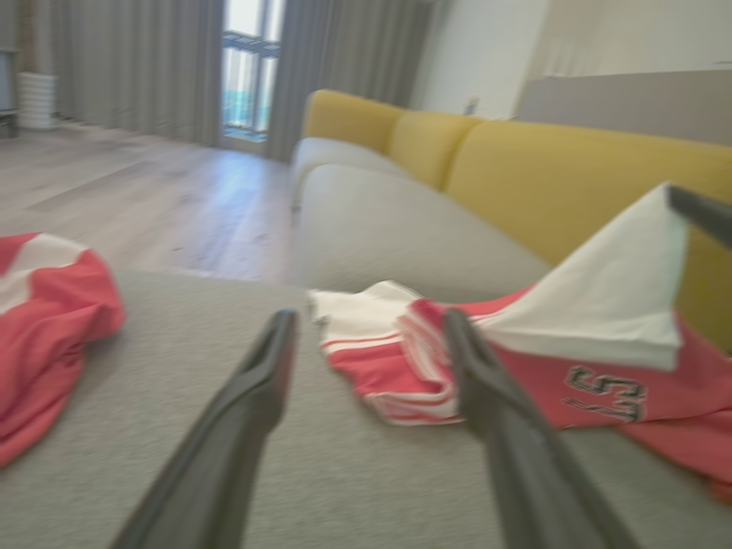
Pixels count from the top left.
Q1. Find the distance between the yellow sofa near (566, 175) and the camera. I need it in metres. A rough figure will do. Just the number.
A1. 1.0

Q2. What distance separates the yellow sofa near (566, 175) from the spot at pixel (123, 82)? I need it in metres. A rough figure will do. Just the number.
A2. 3.6

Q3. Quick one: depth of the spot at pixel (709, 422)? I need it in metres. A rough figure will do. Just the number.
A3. 0.3

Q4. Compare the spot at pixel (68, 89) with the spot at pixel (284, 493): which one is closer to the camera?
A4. spot at pixel (284, 493)

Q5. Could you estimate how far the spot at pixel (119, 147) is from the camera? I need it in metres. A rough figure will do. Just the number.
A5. 2.5

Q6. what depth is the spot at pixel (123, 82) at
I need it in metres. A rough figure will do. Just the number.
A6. 3.1

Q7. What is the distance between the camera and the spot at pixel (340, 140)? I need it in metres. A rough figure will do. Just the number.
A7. 2.7

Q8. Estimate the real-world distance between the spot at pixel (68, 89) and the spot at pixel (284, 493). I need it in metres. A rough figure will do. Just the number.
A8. 4.0

